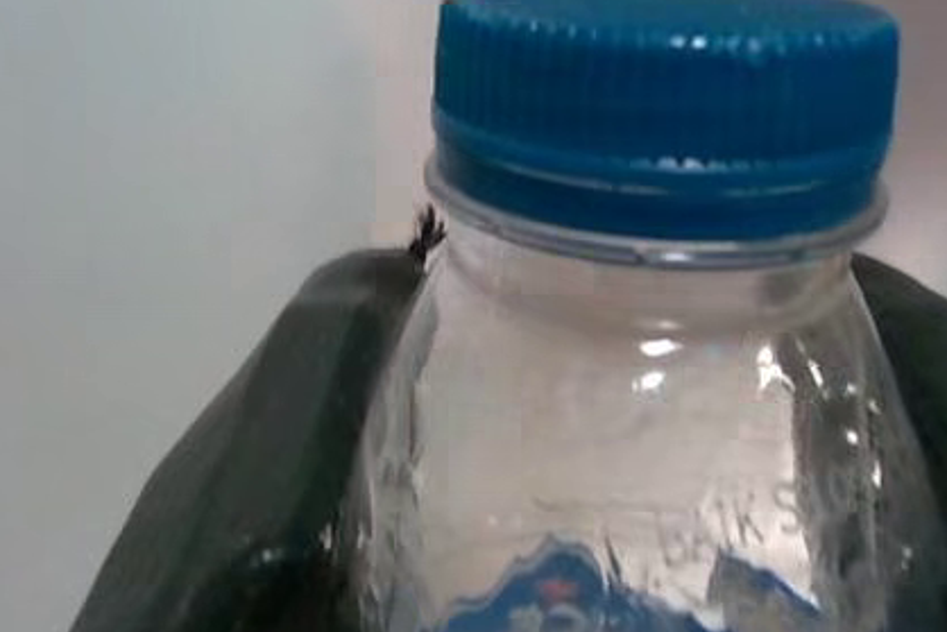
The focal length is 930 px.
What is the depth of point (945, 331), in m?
0.072
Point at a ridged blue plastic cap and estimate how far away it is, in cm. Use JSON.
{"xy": [664, 94], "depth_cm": 6.0}
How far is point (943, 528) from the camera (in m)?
0.063
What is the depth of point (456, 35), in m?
0.065
